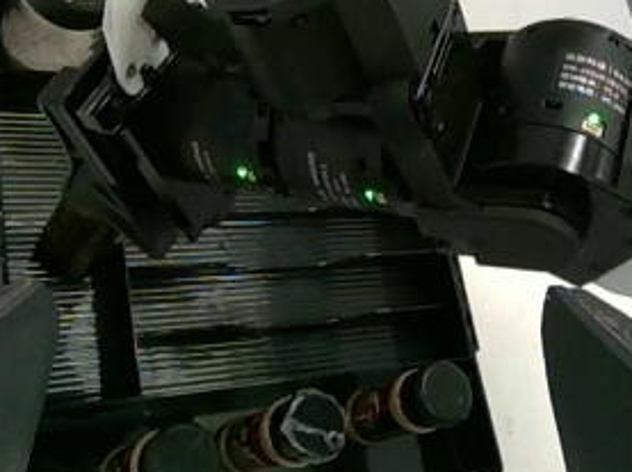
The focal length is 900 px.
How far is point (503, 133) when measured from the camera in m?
0.291

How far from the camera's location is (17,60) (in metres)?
0.585

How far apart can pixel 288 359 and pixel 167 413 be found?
0.093 metres

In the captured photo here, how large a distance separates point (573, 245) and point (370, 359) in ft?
1.229

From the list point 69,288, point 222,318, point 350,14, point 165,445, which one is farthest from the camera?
point 222,318

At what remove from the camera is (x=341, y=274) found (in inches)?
26.25

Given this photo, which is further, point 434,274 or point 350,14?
point 434,274

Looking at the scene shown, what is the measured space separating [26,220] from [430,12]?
0.368m

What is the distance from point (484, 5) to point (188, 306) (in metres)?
0.436

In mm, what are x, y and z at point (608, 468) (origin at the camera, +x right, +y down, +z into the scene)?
(38, 30, 115)

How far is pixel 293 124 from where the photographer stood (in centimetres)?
32.9

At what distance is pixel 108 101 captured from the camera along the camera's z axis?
35.1 centimetres

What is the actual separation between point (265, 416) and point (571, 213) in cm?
29.0

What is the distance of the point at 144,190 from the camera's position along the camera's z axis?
392 mm

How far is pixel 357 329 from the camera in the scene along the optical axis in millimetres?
657

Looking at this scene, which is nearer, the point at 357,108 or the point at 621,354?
the point at 621,354

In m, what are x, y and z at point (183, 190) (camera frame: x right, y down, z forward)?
(-0.057, -0.020, 0.386)

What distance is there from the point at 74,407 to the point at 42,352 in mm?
421

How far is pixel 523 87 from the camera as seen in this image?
0.296 metres

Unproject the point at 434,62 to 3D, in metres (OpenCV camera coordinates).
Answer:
(0.039, -0.057, 0.293)

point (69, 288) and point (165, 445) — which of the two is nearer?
point (165, 445)

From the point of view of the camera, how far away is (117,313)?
0.574 m

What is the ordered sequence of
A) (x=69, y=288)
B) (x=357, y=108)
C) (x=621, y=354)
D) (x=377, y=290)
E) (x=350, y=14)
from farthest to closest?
(x=377, y=290) > (x=69, y=288) > (x=357, y=108) > (x=350, y=14) > (x=621, y=354)
